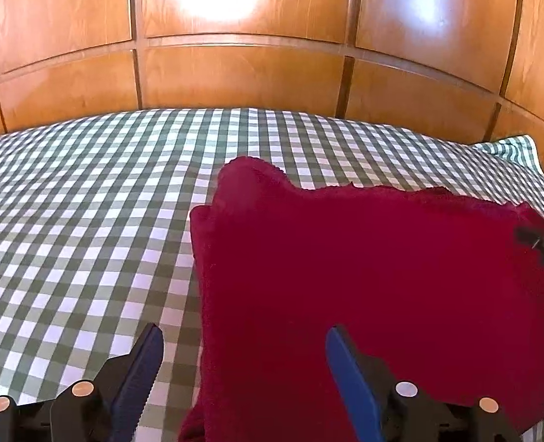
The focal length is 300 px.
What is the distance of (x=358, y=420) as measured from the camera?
73mm

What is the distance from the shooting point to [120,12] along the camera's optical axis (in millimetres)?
403

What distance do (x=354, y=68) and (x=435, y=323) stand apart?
47.8cm

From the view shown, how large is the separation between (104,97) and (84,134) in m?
0.149

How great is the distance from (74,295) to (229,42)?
18.91 inches

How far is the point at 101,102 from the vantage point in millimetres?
502

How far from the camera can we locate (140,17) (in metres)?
0.419

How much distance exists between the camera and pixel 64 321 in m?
0.167

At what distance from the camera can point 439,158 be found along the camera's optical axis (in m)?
0.454

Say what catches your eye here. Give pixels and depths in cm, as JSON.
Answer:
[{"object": "dark red cloth", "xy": [369, 280], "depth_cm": 21.5}, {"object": "wooden panelled wall", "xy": [245, 63], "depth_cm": 49.5}, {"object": "green-checked bed sheet", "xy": [24, 245], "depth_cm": 21.7}]

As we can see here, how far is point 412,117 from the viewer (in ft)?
1.838

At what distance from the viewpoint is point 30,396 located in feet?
0.383

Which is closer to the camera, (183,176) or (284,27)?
(183,176)

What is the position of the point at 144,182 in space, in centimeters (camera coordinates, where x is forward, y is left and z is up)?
(30.9, 13.8, 4.4)

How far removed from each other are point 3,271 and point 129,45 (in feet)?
1.488

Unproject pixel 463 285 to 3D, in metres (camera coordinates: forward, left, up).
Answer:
(0.216, -0.164, -0.050)

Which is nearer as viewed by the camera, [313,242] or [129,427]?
[129,427]

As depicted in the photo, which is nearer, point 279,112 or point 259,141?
point 259,141
